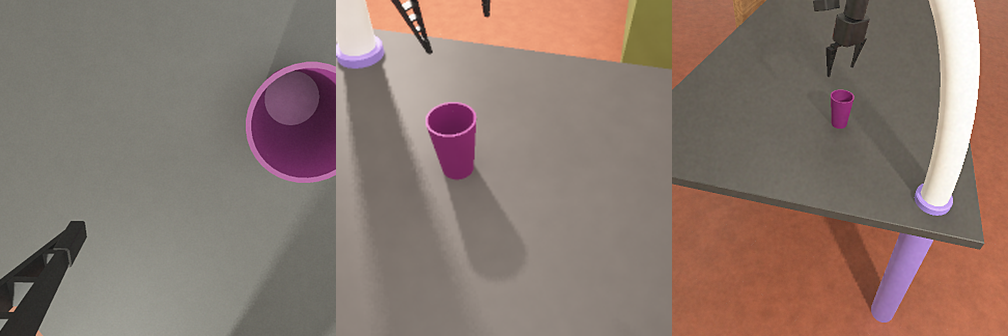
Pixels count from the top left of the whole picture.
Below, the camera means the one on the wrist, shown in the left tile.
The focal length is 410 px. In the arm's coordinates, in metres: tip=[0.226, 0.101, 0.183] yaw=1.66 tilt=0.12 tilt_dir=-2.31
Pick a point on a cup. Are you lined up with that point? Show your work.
Cup: at (308, 122)
Going straight down, the gripper lands at: (235, 117)
Error right in the picture ≈ 0.054 m
Error up in the picture ≈ 0.001 m
Picture right, in the arm's axes = (cos(yaw), sin(yaw)) = (cos(1.66), sin(1.66)) = (-0.089, 0.996)
Picture up, in the arm's axes = (-sin(yaw), cos(yaw)) = (-0.996, -0.089)
Move = error right × picture right + error up × picture up = 0.054 × (-0.089, 0.996) + 0.001 × (-0.996, -0.089) = (-0.006, 0.054) m
New position = tip + move = (0.226, 0.101) + (-0.006, 0.054) = (0.220, 0.155) m
Distance to move = √((-0.006)² + 0.054²) = 0.054 m
Lined up (within 0.02 m)? 0.054 ≥ 0.02, so no
